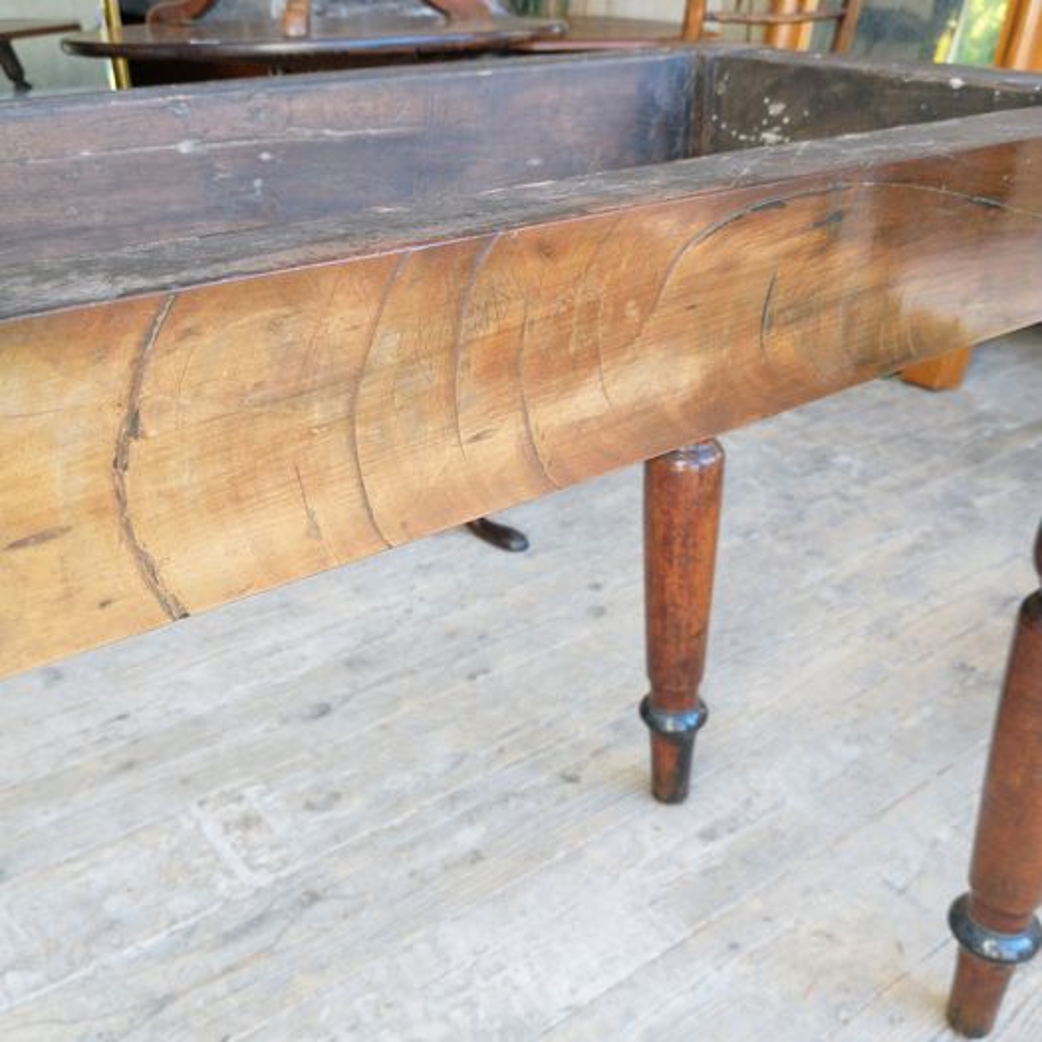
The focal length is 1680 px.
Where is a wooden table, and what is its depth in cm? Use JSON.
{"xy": [304, 48], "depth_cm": 334.6}
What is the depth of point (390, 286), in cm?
163.6
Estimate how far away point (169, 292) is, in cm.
155.4
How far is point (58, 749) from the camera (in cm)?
288.4
